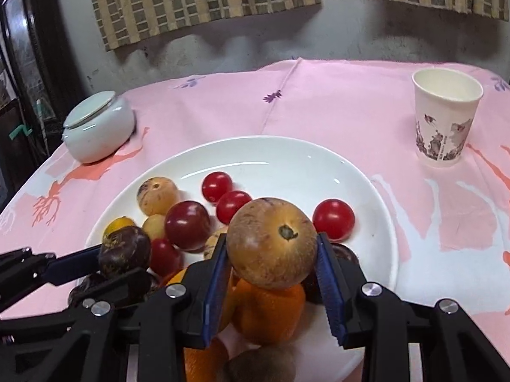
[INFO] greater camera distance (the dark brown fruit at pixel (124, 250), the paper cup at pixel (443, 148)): the paper cup
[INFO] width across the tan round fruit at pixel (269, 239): 3.8 cm
